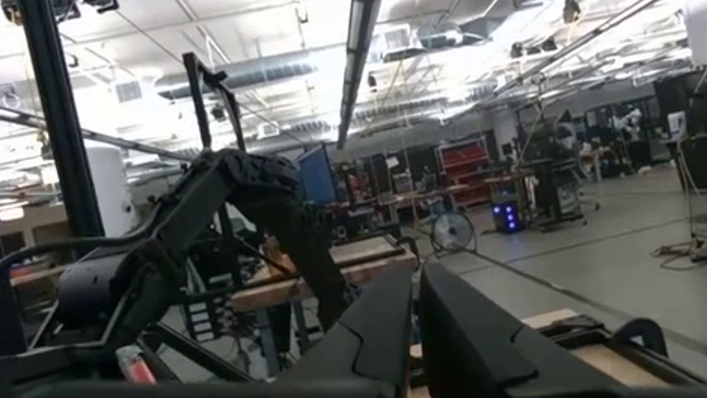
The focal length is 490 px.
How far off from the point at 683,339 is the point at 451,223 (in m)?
3.030

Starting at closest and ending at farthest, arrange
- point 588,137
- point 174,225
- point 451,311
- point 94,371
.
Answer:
point 451,311, point 94,371, point 174,225, point 588,137

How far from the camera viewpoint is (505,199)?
535.6 centimetres

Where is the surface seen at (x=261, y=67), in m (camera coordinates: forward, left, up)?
(5.174, 0.959, 1.386)

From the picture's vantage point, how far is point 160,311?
1.251ft

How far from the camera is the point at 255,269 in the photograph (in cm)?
236.5

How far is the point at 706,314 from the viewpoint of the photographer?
255.3cm

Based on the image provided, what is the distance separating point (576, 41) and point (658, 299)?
3.157 m

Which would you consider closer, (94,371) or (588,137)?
(94,371)

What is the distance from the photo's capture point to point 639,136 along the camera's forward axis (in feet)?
16.986

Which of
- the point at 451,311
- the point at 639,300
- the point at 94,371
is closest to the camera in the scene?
the point at 451,311

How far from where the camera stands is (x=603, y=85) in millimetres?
5235

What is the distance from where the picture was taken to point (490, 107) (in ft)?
17.601

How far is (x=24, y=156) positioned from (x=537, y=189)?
522.4 cm

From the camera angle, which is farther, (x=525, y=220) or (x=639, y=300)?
(x=525, y=220)

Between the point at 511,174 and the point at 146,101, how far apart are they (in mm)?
3976

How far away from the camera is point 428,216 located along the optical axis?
539.0cm

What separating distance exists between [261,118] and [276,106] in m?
0.217

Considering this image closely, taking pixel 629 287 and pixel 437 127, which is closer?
pixel 629 287

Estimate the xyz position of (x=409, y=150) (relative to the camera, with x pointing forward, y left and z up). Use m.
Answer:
(5.450, -0.630, 0.549)

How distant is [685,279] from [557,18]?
314.1 cm

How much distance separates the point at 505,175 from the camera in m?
5.370

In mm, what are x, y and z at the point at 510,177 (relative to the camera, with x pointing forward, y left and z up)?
(5361, -1747, 244)
